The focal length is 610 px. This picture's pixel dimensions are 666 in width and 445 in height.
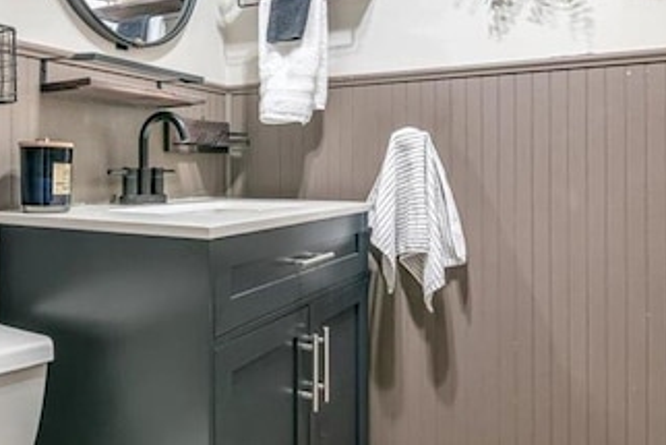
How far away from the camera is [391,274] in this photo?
187cm

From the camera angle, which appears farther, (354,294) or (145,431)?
(354,294)

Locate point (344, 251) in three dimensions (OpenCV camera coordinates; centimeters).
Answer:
(2, 7, 169)

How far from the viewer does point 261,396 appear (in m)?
1.26

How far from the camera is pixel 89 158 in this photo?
62.1 inches

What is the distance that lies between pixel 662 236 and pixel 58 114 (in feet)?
5.26

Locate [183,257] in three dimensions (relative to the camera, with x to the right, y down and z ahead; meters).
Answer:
(-0.27, 0.06, 1.06)

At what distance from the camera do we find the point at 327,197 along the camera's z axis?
2.07 metres

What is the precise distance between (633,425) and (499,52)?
108 centimetres

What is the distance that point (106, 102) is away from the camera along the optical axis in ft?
5.25

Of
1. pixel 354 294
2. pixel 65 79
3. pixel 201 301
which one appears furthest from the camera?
pixel 354 294

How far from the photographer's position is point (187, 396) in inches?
42.8

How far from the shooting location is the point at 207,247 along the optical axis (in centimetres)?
104

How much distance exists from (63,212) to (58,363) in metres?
0.32

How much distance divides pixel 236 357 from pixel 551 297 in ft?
3.47

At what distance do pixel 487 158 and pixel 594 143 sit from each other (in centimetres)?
28

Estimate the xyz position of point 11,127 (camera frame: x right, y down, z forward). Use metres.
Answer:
(-0.76, -0.22, 1.32)

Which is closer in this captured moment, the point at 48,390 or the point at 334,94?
the point at 48,390

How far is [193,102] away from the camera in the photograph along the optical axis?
1784mm

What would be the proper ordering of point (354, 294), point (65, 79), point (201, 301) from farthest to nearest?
point (354, 294) > point (65, 79) > point (201, 301)

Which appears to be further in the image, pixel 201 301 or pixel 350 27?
pixel 350 27

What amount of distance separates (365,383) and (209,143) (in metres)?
0.86

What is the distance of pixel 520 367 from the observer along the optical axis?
1.89 meters
